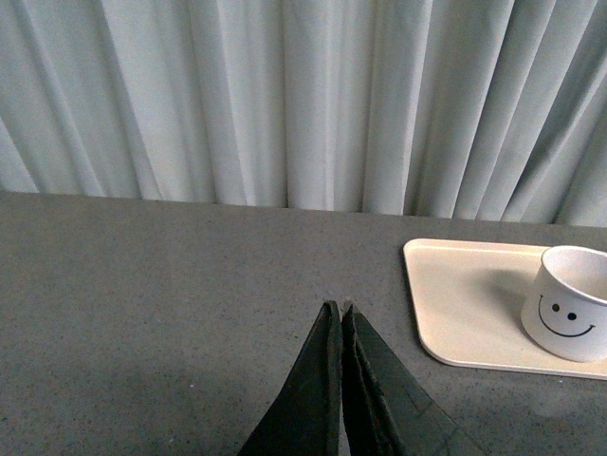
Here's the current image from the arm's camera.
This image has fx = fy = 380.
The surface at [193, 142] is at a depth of 25.6 in.
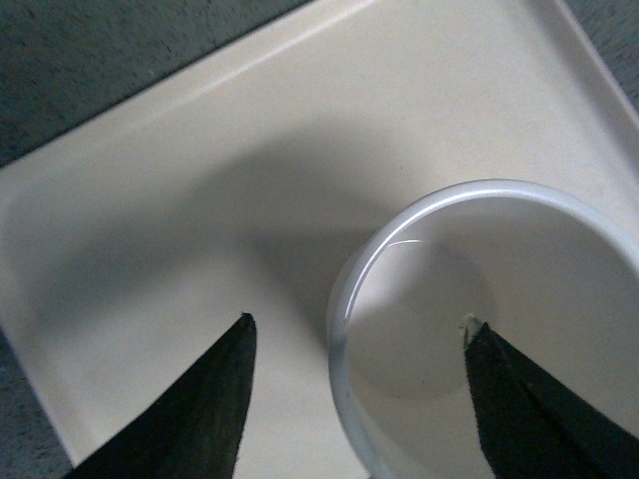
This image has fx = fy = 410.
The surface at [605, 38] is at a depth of 7.8 in.
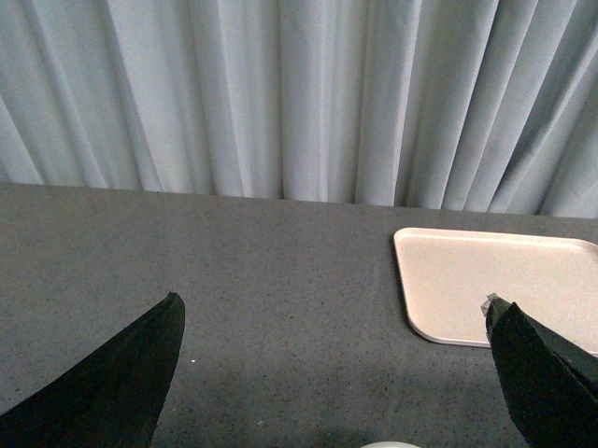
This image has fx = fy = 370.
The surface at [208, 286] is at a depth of 18.8 in.
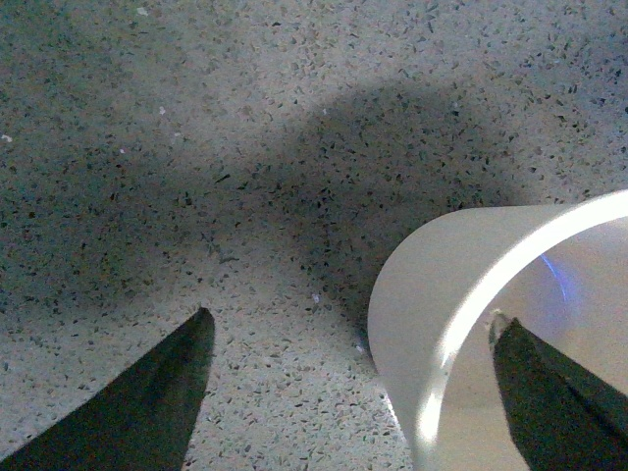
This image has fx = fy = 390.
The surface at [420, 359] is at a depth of 3.2 in.
